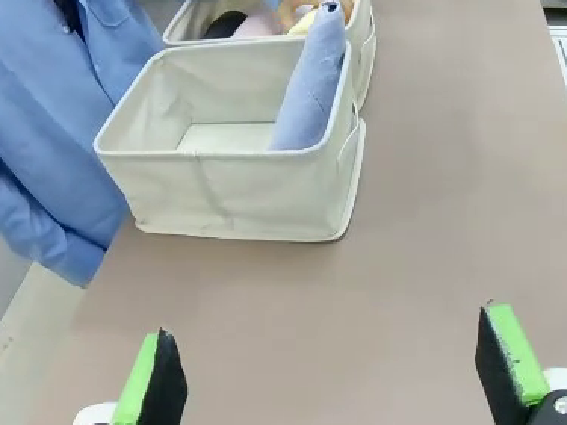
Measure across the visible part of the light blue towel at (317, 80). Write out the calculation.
Real size ≈ 5.4 cm
Edges: (293, 72), (336, 87)
Apparent size = √((336 − 293)² + (87 − 72)²) = 46 px
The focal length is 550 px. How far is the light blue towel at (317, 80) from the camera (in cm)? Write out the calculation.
Depth = focal length × real size ÷ apparent size = 550 × 5.4 ÷ 46 = 64.6 cm
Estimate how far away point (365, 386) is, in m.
0.494
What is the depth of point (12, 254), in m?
2.109
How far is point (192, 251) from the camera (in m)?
0.661
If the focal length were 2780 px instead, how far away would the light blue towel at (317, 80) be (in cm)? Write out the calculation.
Depth = focal length × real size ÷ apparent size = 2780 × 5.4 ÷ 46 = 326.3 cm
